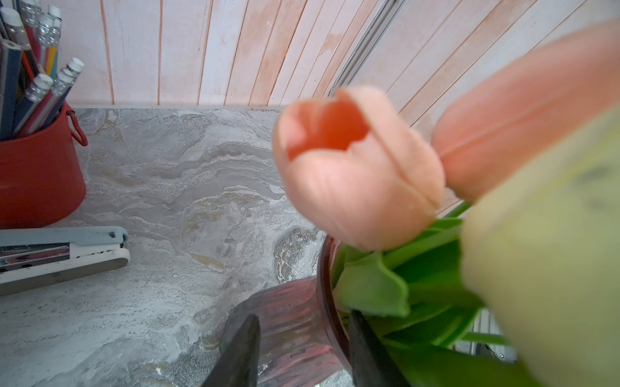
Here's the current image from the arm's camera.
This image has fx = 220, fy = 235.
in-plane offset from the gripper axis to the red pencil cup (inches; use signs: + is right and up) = -9.4, 0.3
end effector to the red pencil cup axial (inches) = 4.9
